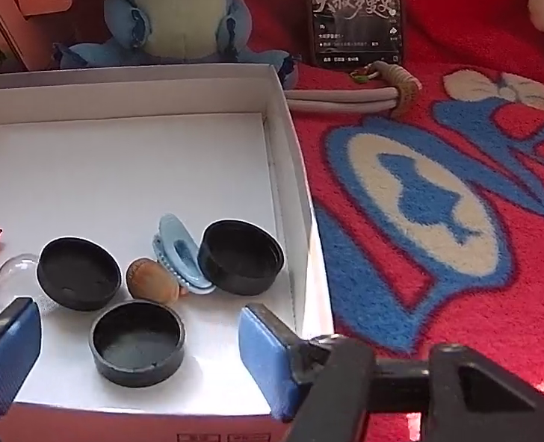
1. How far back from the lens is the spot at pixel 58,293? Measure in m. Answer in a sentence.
The scene depth at the spot at pixel 58,293 is 0.199 metres.
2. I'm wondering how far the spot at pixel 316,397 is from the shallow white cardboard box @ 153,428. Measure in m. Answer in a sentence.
The straight-line distance between the shallow white cardboard box @ 153,428 and the spot at pixel 316,397 is 0.082 metres.
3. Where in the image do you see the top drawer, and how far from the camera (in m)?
I don't see a top drawer.
